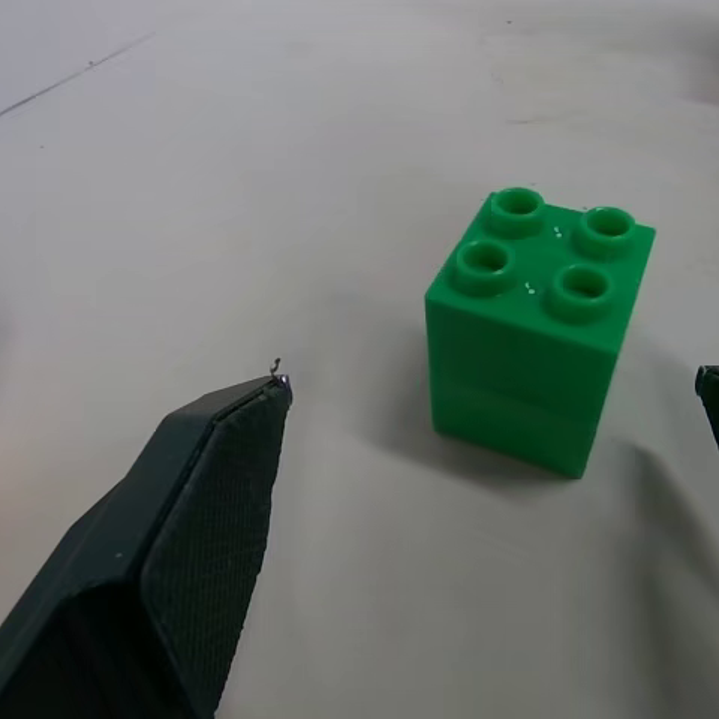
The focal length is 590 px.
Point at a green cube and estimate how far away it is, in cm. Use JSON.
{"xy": [541, 328], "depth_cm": 8.9}
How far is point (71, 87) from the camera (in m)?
0.231
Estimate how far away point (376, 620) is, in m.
0.095
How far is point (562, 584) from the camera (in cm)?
9.8
